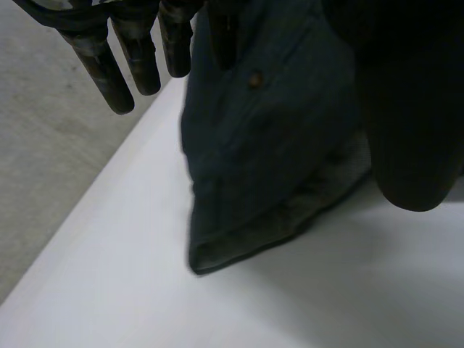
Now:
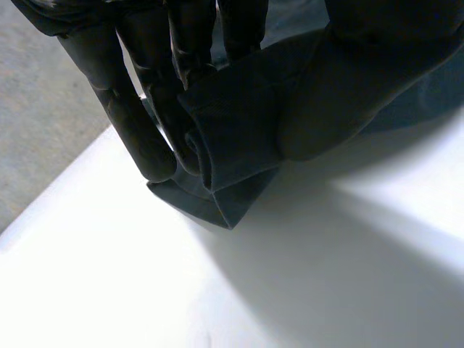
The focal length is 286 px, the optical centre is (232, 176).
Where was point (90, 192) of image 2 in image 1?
out of view
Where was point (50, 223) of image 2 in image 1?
out of view
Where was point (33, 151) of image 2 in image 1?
out of view
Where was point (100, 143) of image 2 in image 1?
[22, 288]
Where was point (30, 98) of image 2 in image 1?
out of view
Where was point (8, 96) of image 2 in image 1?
out of view
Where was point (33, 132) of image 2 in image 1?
out of view
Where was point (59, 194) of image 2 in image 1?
out of view
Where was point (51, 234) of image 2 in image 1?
out of view
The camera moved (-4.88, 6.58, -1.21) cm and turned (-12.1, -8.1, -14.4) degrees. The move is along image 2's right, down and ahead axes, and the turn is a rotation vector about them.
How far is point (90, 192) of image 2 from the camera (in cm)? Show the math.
Same point in image 1: out of view, so can't triangulate
Depth by eye ≈ 48.6 cm
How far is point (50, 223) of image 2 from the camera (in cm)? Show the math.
Same point in image 1: out of view, so can't triangulate
Depth by eye ≈ 48.1 cm
